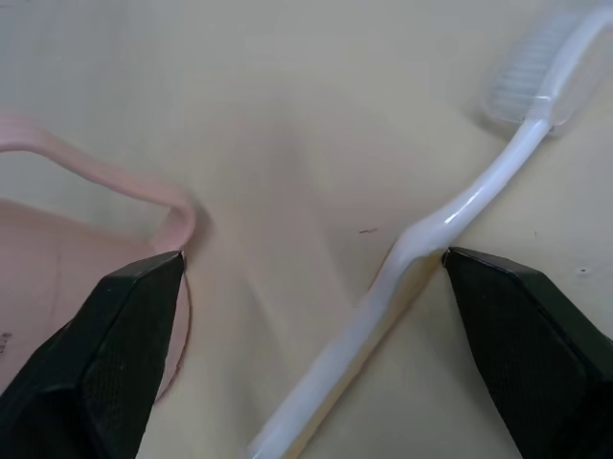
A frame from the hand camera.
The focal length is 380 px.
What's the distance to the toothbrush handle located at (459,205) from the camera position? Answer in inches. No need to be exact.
Roughly 4 in.

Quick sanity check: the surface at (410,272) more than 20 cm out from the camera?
No.

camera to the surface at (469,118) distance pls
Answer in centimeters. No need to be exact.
Roughly 11 cm.

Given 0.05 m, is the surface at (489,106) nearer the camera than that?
No.

